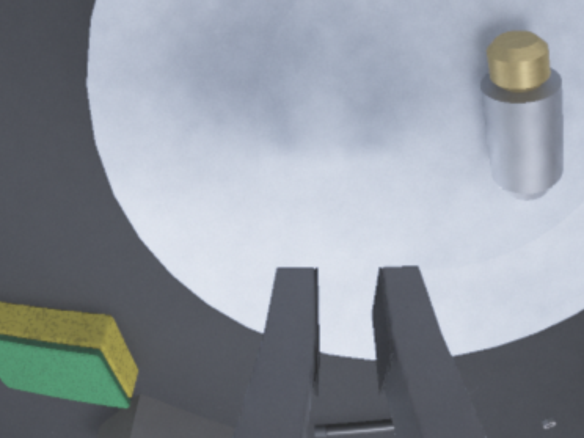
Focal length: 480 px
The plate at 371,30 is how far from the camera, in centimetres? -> 13.1
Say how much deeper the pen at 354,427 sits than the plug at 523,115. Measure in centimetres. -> 18.1
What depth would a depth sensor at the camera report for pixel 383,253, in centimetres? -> 19.2
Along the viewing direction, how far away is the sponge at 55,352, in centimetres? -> 21.3
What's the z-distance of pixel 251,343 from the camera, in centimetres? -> 24.4
